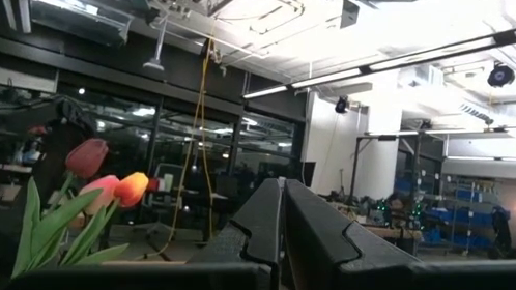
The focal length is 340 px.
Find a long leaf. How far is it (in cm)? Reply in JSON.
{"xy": [32, 225], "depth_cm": 34.1}
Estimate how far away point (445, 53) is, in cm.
296.6
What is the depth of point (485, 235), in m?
4.571
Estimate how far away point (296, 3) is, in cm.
340.6
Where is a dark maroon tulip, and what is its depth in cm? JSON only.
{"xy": [85, 157], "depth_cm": 37.5}
